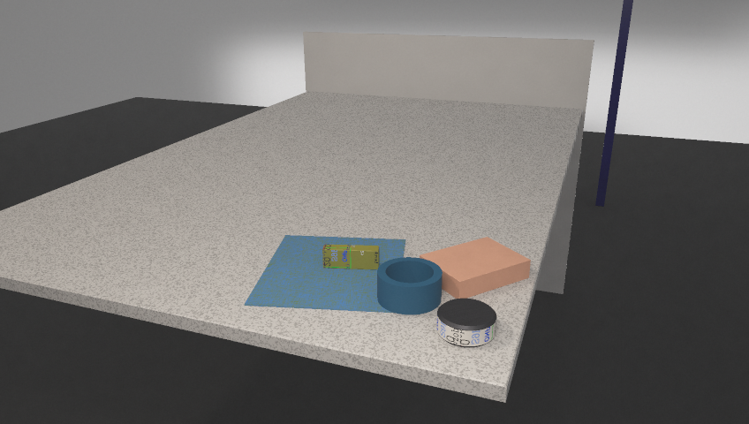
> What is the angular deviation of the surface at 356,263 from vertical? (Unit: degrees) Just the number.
0
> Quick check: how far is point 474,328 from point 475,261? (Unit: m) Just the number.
0.205
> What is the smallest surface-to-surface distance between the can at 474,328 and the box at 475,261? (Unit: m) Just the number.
0.048
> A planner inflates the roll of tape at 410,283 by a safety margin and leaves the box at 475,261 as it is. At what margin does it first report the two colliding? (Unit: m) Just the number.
0.014
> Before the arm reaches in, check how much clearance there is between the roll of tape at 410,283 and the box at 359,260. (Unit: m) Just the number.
0.059
